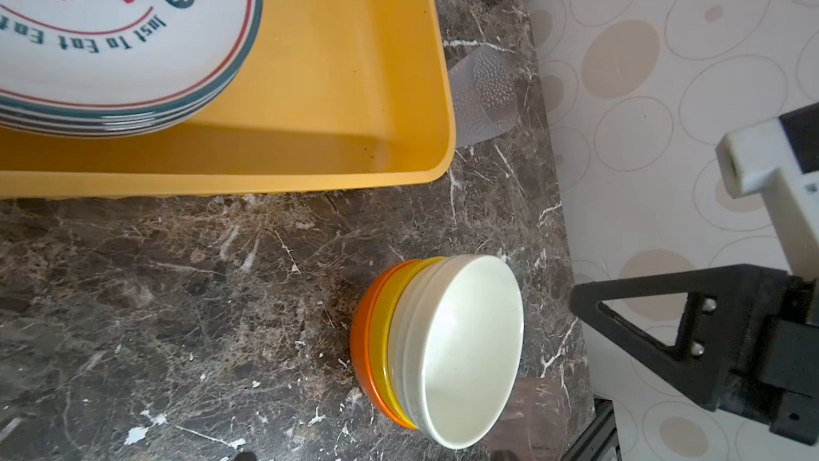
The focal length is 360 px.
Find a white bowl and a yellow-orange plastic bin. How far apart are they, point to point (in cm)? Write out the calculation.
White bowl: at (456, 353), depth ≈ 27.7 cm
Yellow-orange plastic bin: at (333, 113), depth ≈ 30.2 cm
Gap in the image plane ≈ 20.4 cm
Depth gap = 30.2 − 27.7 = 2.5 cm
Total distance = √(gap in the image plane² + depth gap²) = √(20.4² + 2.5²) = 20.6 cm
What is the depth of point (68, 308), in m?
0.18
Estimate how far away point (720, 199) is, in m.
0.51
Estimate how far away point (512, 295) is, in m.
0.26
